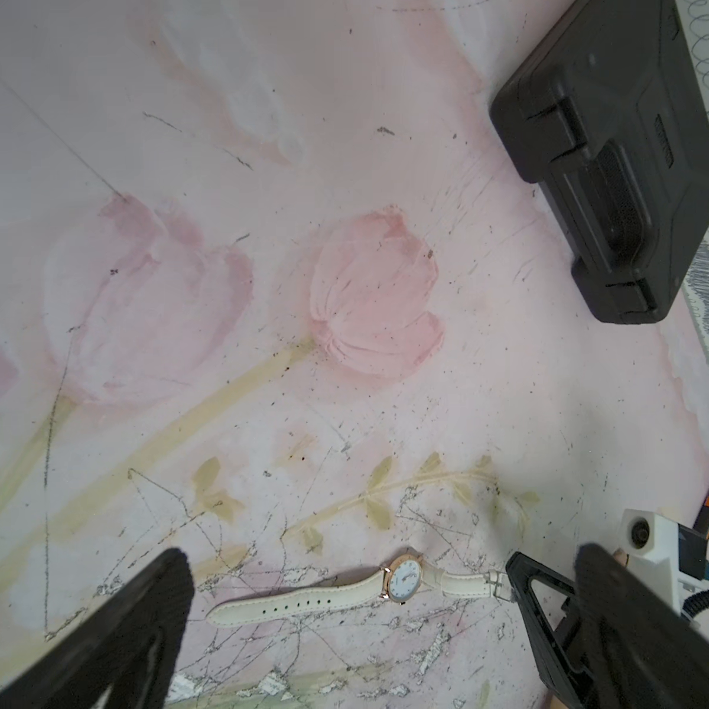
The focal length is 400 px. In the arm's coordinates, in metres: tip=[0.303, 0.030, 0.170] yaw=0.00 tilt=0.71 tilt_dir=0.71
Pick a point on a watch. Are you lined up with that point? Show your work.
Watch: pixel (403, 574)
Going straight down, the gripper lands at: (233, 435)
Gap right in the image ≈ 0.118 m
Gap up in the image ≈ -0.113 m
Image right, in the arm's axes = (cos(yaw), sin(yaw)) = (cos(0.00), sin(0.00)) = (1.000, 0.000)
Image up, in the arm's axes = (-sin(yaw), cos(yaw)) = (0.000, 1.000)
Move = gap right · image right + gap up · image up = 0.118 · (1.000, 0.000) + (-0.113) · (0.000, 1.000) = (0.118, -0.113) m
New position = tip + move = (0.303, 0.030) + (0.118, -0.113) = (0.421, -0.083) m
Length of the move = √(0.118² + (-0.113)²) = 0.163 m
Lined up (within 0.02 m)? 0.163 ≥ 0.02, so no
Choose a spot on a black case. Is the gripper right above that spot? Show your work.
Black case: pixel (616, 161)
Going straight down, the gripper lands at: (233, 435)
Gap right in the image ≈ 0.272 m
Gap up in the image ≈ 0.178 m
Image right, in the arm's axes = (cos(yaw), sin(yaw)) = (cos(0.00), sin(0.00)) = (1.000, 0.000)
Image up, in the arm's axes = (-sin(yaw), cos(yaw)) = (0.000, 1.000)
Move = gap right · image right + gap up · image up = 0.272 · (1.000, 0.000) + 0.178 · (0.000, 1.000) = (0.272, 0.178) m
New position = tip + move = (0.303, 0.030) + (0.272, 0.178) = (0.575, 0.208) m
Length of the move = √(0.272² + 0.178²) = 0.325 m
Lined up (within 0.02 m)? 0.325 ≥ 0.02, so no
